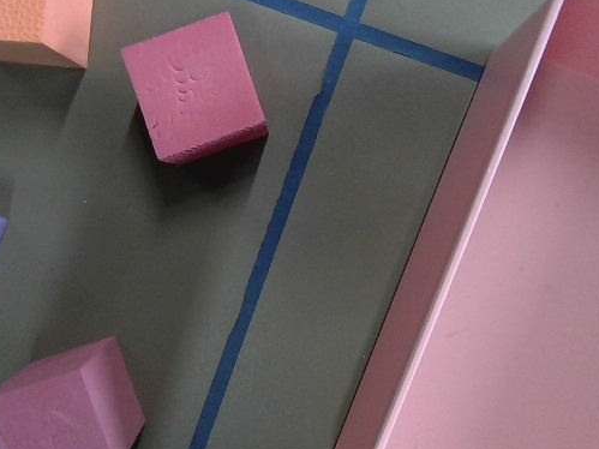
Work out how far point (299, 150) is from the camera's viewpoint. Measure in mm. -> Its depth is about 345 mm.
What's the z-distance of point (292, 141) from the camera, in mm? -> Estimated at 344 mm.
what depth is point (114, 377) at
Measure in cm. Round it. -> Somewhere near 33 cm.
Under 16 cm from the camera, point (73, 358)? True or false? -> False.
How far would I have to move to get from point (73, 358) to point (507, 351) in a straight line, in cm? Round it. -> Around 26 cm.
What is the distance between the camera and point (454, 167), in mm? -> About 319 mm.
